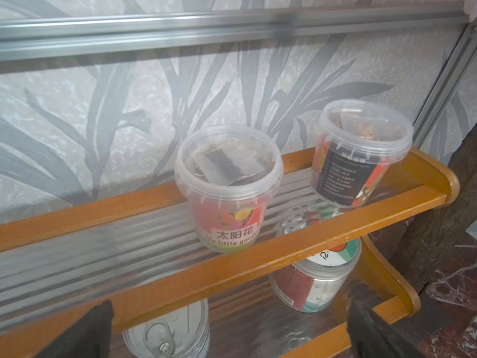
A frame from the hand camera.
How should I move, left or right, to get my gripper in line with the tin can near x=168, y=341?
left
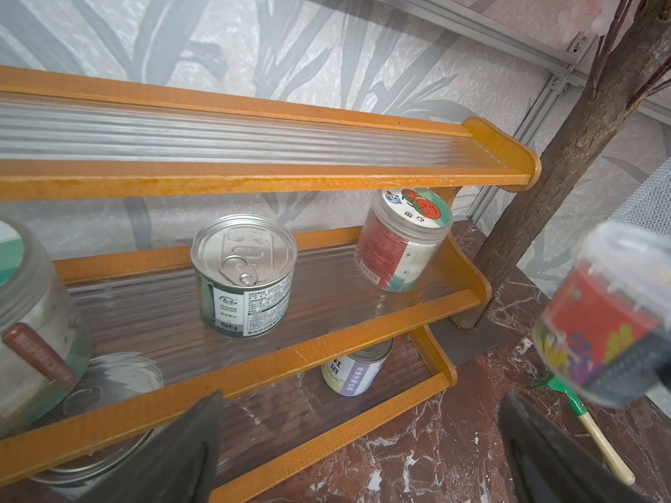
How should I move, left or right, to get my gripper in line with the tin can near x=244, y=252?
left
